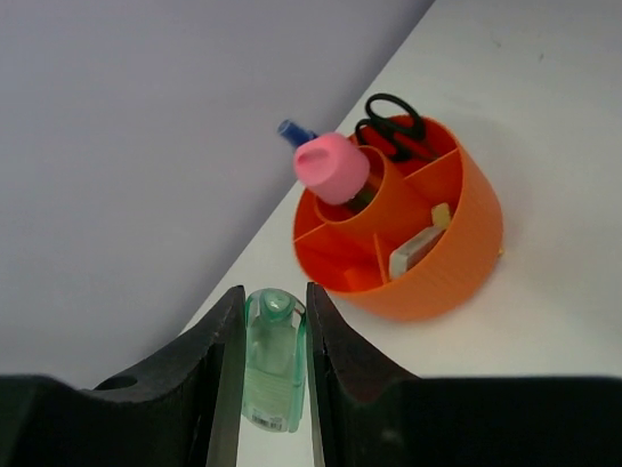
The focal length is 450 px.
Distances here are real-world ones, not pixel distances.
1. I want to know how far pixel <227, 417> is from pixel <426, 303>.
about 23.3 centimetres
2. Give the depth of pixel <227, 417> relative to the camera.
about 10.3 centimetres
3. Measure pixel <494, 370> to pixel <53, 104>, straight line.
about 44.9 centimetres
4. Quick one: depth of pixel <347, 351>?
about 9.1 centimetres
